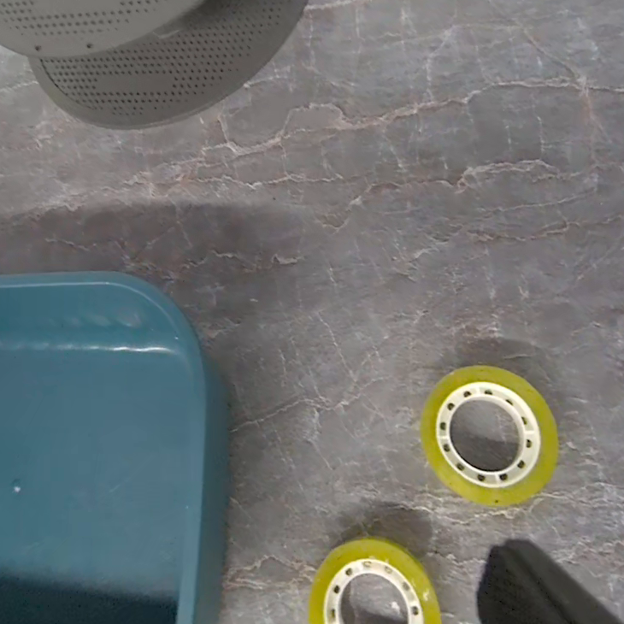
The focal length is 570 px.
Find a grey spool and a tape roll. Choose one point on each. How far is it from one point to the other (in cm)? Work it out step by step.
Grey spool: at (153, 81), depth ≈ 33.8 cm
Tape roll: at (478, 384), depth ≈ 22.4 cm
Gap across the image ≈ 20.2 cm
Depth gap = 33.8 - 22.4 = 11.4 cm
Total distance = √(gap across the image² + depth gap²) = √(20.2² + 11.4²) = 23.2 cm
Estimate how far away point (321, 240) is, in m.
0.279
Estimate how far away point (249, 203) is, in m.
0.297
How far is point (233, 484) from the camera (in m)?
0.257
